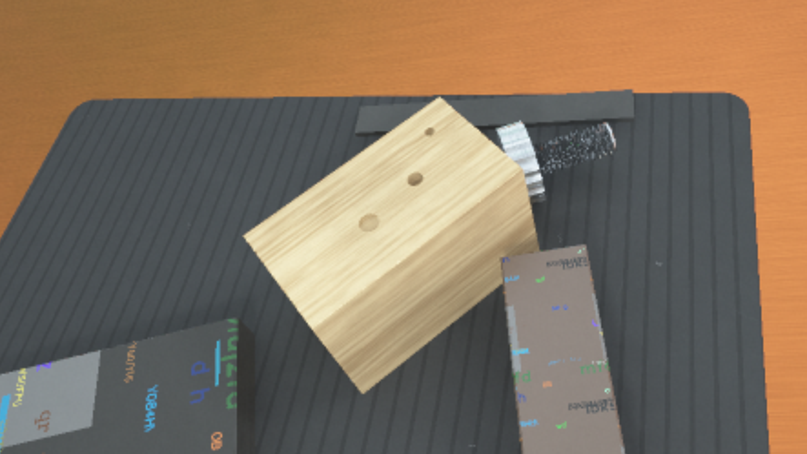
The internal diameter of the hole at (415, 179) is 0.7 centimeters.
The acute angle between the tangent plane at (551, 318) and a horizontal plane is 0 degrees.
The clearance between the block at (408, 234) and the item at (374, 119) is 3.4 centimeters.
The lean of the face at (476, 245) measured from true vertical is 0 degrees.
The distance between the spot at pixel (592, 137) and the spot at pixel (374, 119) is 12.3 centimeters.
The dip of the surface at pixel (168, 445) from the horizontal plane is 0 degrees.
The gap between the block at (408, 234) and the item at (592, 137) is 0.5 centimeters.
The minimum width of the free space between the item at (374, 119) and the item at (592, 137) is 2.1 centimeters.
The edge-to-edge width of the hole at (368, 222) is 0.8 centimeters.
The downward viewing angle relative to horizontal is 54 degrees.
